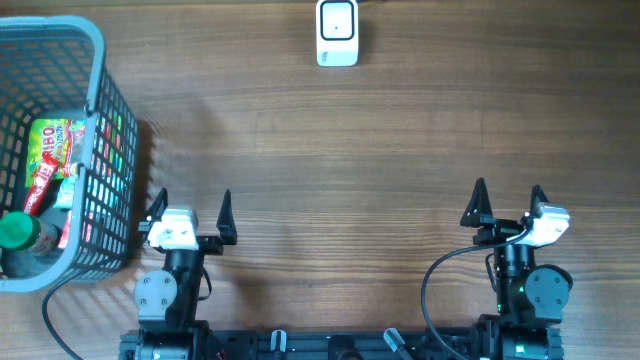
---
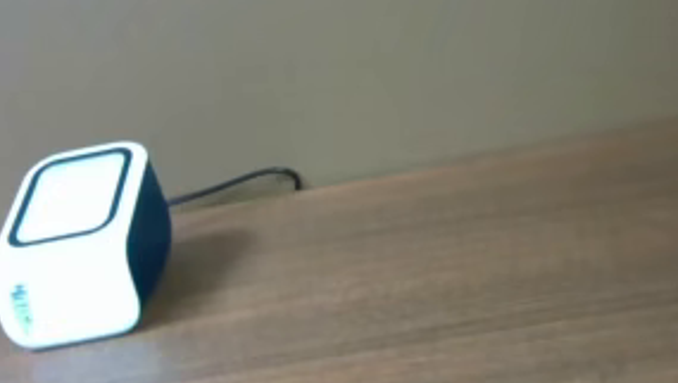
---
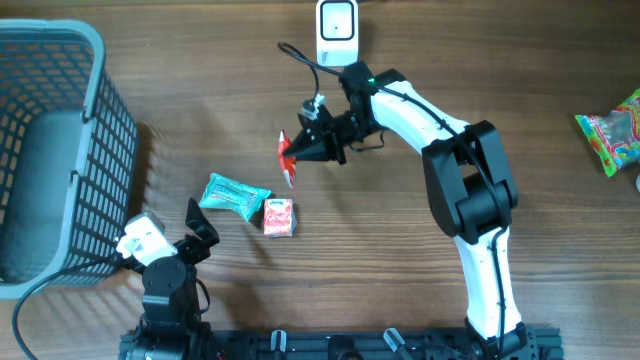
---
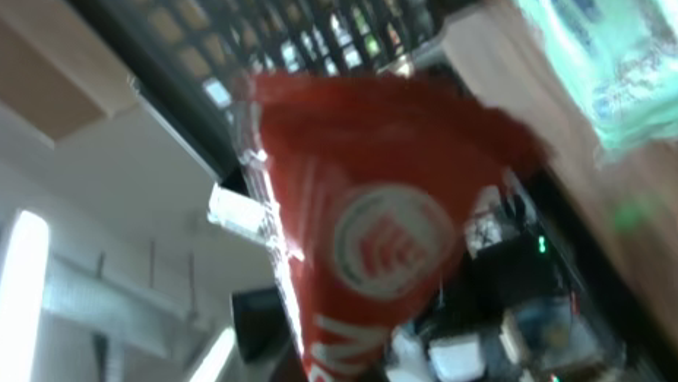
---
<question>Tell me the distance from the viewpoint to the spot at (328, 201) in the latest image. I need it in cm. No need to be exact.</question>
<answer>It's roughly 8 centimeters from the lens.</answer>
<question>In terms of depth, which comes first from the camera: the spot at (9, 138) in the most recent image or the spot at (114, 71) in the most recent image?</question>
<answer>Looks like the spot at (114, 71) in the most recent image.</answer>
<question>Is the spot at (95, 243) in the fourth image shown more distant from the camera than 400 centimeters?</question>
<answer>No.</answer>
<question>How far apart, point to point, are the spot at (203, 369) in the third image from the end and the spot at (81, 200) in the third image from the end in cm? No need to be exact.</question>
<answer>I get 15 centimeters.</answer>
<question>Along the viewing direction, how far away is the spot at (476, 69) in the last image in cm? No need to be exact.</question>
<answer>It's 51 centimeters away.</answer>
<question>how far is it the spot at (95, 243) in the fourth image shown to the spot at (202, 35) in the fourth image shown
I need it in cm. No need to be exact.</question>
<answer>Roughly 252 centimeters.</answer>
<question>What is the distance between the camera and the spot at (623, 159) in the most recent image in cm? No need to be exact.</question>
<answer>27 centimeters, roughly.</answer>
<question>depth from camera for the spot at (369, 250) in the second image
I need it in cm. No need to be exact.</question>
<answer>The spot at (369, 250) in the second image sits about 54 centimeters away.</answer>
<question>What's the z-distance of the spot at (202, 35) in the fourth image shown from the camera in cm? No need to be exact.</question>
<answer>Roughly 34 centimeters.</answer>
